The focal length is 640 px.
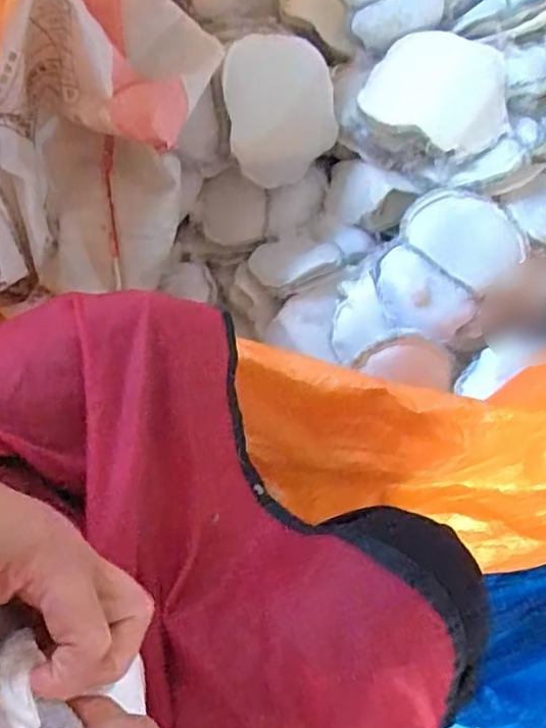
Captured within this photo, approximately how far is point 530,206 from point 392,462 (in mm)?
351

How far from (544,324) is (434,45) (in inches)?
14.36

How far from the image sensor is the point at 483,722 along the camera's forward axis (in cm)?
69.8

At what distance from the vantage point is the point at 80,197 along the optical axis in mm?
817

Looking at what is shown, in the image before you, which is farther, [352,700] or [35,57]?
[35,57]

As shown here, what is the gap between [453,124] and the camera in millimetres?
746

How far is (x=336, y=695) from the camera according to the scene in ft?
1.17

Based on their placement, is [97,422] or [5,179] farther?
[5,179]

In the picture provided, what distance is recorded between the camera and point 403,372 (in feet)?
2.22

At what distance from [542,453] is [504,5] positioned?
1.858 ft

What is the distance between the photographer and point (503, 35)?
805 mm

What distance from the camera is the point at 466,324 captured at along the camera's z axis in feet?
2.29

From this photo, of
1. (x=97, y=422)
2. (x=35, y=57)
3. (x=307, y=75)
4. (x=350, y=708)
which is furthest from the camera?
(x=307, y=75)

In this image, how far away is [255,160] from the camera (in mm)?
842

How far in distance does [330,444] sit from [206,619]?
0.831ft

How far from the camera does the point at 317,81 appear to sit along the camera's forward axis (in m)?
0.80

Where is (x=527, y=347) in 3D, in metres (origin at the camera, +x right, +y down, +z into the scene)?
(0.262, -0.017, 0.672)

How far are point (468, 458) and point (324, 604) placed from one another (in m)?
0.26

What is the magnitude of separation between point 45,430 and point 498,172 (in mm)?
578

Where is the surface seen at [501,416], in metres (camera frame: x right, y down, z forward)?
(0.196, 0.045, 0.557)

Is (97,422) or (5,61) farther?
(5,61)

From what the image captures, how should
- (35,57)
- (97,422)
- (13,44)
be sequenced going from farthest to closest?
(35,57) > (13,44) > (97,422)

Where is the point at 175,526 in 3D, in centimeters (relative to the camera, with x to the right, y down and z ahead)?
(-7.0, 11.5, 45.1)
